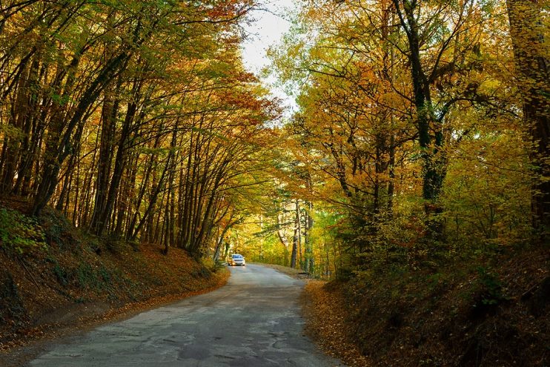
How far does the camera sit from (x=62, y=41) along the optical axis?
24.4 ft

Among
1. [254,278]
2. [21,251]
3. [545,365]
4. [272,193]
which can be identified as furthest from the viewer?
[254,278]

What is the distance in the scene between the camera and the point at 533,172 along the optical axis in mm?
5465

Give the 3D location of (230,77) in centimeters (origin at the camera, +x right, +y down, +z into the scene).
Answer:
(-153, -362, 1295)

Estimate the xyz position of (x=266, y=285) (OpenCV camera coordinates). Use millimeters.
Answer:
(-458, 5456, 20406)

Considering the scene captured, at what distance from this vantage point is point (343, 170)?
1322cm

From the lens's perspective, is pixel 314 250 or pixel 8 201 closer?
pixel 8 201

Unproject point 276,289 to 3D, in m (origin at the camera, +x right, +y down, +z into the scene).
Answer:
(0.05, 5.09, 18.25)

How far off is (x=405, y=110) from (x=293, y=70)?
4730 mm

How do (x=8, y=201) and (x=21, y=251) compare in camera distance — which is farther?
(x=8, y=201)

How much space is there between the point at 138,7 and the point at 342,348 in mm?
7367

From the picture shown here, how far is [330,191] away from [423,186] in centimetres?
493

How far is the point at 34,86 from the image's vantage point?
27.5 ft

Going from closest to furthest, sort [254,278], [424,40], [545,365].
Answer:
1. [545,365]
2. [424,40]
3. [254,278]

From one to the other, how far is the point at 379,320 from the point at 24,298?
6.85m

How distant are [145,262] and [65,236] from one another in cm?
504

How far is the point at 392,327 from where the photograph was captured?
6500 mm

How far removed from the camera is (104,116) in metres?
12.7

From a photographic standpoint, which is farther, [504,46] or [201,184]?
[201,184]

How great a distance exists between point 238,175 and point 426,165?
15066 mm

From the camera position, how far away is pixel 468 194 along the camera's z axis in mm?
6508

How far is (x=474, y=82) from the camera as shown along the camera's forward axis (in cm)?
785

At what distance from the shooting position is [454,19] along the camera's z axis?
989 cm
